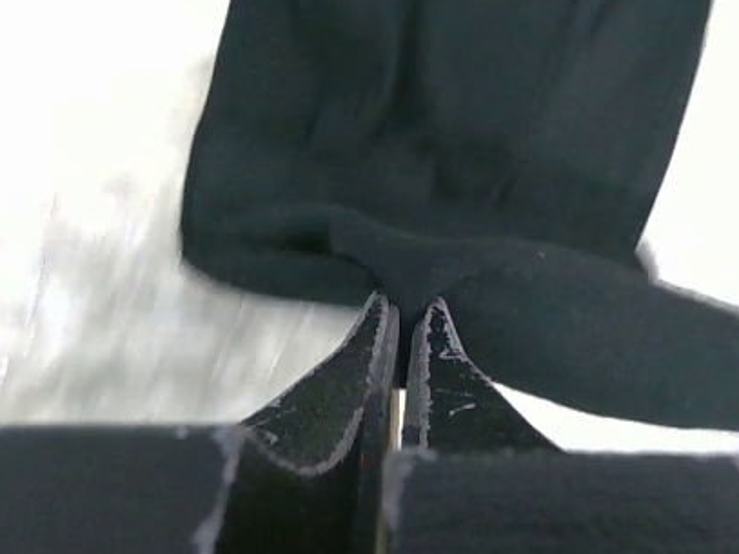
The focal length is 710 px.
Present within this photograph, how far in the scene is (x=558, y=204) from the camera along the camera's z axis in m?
0.354

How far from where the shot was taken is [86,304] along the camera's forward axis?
0.269 m

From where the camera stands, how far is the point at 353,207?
29.5cm

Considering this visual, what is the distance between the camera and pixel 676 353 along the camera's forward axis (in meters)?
0.236

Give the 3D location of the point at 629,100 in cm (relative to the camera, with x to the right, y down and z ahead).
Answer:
(13.7, -9.3, 35.8)

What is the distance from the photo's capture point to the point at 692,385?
24.0 cm

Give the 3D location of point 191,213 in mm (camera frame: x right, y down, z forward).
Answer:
(-66, -24, 275)

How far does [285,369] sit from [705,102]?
0.288 metres

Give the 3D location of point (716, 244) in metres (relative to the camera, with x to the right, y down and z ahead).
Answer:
(0.219, -0.020, 0.428)

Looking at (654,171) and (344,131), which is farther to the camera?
(654,171)

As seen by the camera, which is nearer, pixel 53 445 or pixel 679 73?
pixel 53 445

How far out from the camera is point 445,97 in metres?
0.308

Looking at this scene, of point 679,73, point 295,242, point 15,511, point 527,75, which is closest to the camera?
point 15,511

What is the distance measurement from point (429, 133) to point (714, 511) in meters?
0.290

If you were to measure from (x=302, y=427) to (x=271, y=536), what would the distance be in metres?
0.035

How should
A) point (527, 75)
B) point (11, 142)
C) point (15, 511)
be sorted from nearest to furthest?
point (15, 511) → point (11, 142) → point (527, 75)

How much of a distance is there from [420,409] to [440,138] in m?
0.239

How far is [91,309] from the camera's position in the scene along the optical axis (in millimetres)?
270

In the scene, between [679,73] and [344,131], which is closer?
[344,131]

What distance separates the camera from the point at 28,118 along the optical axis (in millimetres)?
247

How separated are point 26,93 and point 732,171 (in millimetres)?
386

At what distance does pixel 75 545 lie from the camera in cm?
3.3

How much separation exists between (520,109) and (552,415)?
0.170 metres
